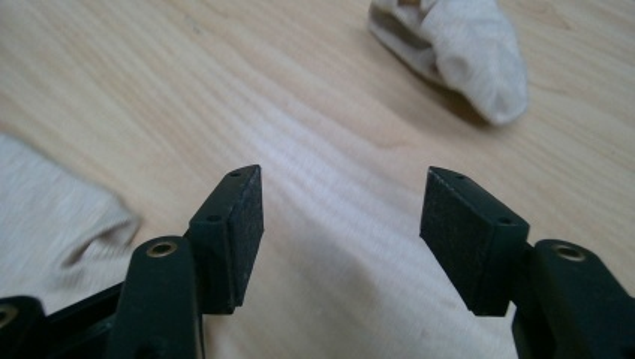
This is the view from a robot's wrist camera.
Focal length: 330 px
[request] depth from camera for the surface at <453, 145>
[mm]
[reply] about 165 mm
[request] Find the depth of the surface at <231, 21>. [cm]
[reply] about 19.5 cm
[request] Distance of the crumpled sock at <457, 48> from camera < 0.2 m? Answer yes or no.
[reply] yes
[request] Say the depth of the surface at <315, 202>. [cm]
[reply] about 14.5 cm
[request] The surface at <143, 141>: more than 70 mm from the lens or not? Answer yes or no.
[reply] yes
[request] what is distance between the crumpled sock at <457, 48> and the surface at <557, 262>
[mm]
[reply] about 112 mm
